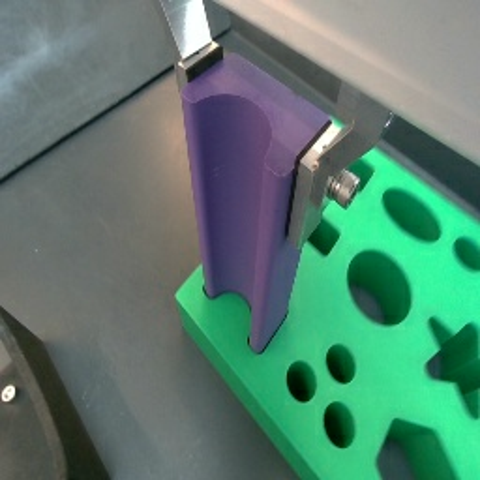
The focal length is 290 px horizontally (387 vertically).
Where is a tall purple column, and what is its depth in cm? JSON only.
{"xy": [248, 132], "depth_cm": 12.9}
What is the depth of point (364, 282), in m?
0.28
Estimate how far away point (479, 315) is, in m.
0.23
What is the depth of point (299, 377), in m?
0.23
